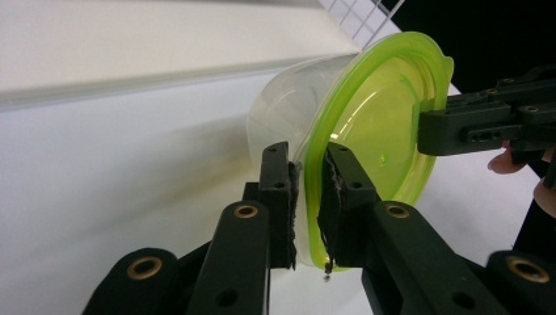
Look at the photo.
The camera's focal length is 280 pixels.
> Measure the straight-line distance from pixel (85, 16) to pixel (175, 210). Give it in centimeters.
14.4
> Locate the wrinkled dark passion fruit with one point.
not in frame
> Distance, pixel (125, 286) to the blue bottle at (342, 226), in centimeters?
not in this picture
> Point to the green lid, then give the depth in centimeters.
(383, 124), 14.5 cm
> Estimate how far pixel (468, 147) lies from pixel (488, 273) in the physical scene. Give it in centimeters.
10.8
